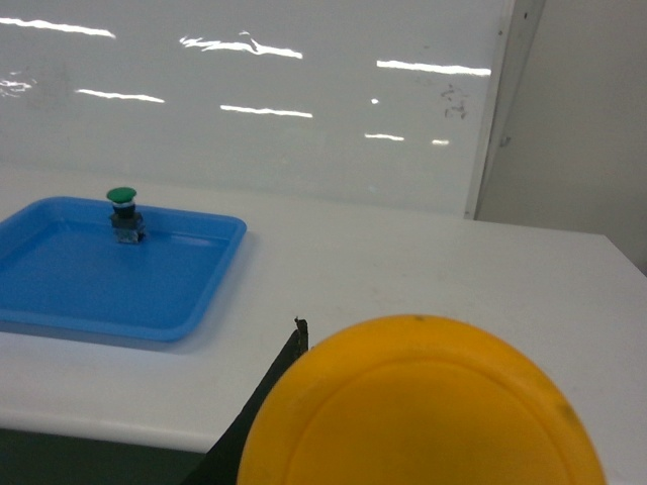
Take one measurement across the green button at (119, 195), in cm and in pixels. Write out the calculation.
Actual size ≈ 3.8 cm
Endpoints: (106, 195), (134, 195)
Apparent size = 134 - 106 = 28 px
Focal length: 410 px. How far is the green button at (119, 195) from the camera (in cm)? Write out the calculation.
Depth = focal length · actual size / apparent size = 410 · 3.8 / 28 = 55.6 cm
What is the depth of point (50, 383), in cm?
39.3
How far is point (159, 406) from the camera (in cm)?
38.1
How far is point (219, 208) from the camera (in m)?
0.705
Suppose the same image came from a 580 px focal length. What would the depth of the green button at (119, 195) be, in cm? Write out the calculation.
Depth = focal length · actual size / apparent size = 580 · 3.8 / 28 = 78.7 cm
